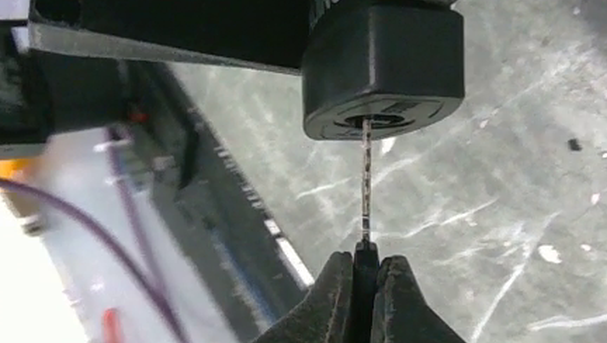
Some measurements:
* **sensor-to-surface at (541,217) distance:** 0.202 m.
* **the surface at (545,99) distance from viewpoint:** 0.191 m.
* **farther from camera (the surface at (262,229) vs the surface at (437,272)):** The surface at (262,229).
